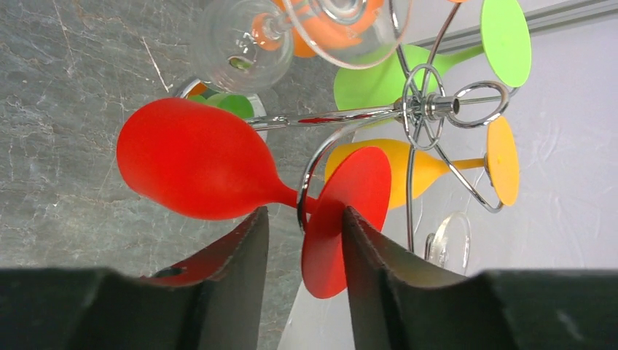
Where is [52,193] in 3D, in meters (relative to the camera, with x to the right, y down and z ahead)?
(-0.275, 0.019, 0.337)

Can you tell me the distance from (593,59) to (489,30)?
35.1cm

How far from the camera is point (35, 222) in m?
0.329

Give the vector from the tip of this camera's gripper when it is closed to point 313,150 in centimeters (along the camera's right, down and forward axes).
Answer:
(1.2, -6.3, 42.5)

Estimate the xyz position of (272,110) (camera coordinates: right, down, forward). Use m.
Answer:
(-0.056, -0.107, 0.513)

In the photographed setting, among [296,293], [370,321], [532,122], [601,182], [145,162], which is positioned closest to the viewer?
[370,321]

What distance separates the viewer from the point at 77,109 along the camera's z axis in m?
0.345

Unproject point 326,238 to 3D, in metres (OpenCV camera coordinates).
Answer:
(0.008, 0.027, 0.135)

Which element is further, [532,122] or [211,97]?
[532,122]

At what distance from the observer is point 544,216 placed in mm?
405

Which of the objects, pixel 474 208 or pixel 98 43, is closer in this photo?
pixel 98 43

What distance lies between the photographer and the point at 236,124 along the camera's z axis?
192mm

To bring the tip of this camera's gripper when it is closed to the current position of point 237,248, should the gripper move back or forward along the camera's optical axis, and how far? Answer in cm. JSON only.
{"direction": "back", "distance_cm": 5.7}

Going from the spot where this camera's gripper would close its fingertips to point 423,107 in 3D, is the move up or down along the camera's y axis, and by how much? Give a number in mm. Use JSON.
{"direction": "up", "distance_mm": 62}

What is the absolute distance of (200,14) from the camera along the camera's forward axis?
1.390ft

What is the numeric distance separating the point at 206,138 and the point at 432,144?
0.153 metres

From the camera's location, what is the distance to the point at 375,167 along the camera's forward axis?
151 millimetres

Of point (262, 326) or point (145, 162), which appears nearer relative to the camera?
point (145, 162)

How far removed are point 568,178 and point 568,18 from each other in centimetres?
26.0

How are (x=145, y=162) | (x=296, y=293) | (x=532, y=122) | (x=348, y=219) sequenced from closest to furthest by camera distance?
1. (x=348, y=219)
2. (x=145, y=162)
3. (x=532, y=122)
4. (x=296, y=293)

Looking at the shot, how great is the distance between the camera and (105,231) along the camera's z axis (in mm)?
371

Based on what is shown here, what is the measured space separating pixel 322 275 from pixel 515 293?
0.362ft

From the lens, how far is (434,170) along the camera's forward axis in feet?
0.985

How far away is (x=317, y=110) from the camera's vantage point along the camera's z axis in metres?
0.575

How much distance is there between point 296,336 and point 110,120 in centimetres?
45.5

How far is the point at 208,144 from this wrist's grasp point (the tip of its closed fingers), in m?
0.070

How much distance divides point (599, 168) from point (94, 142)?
0.608 metres
